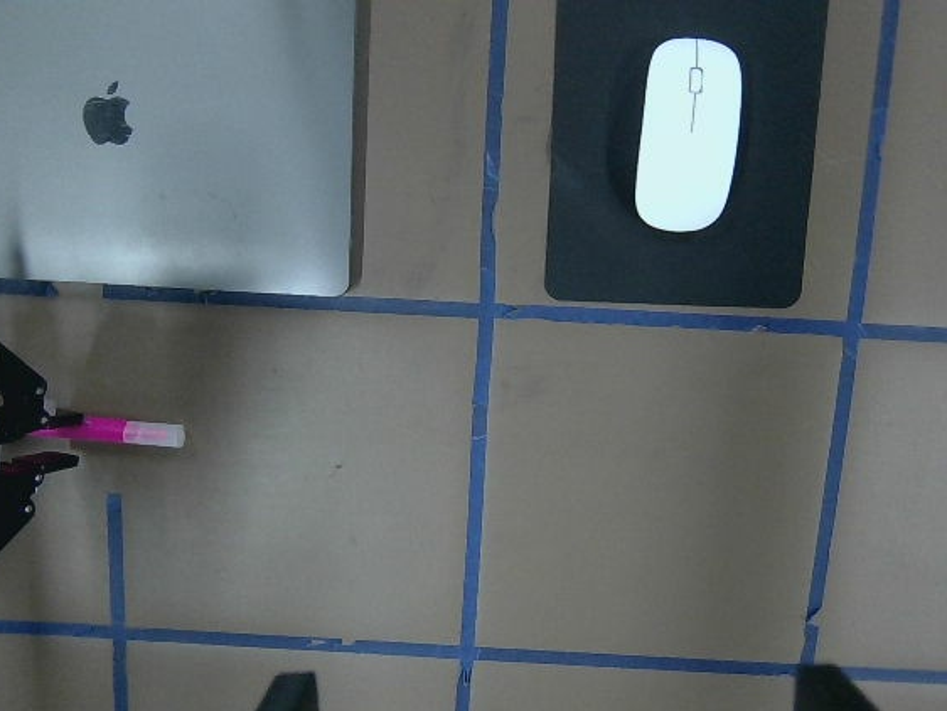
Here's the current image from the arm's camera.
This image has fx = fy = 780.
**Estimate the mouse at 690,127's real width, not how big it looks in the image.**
58 millimeters.

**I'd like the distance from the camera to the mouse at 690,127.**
468 millimeters.

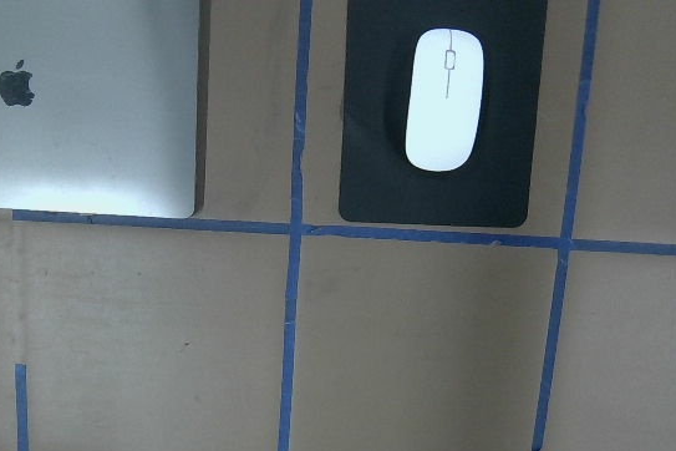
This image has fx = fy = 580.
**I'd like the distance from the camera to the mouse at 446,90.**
469 millimeters.

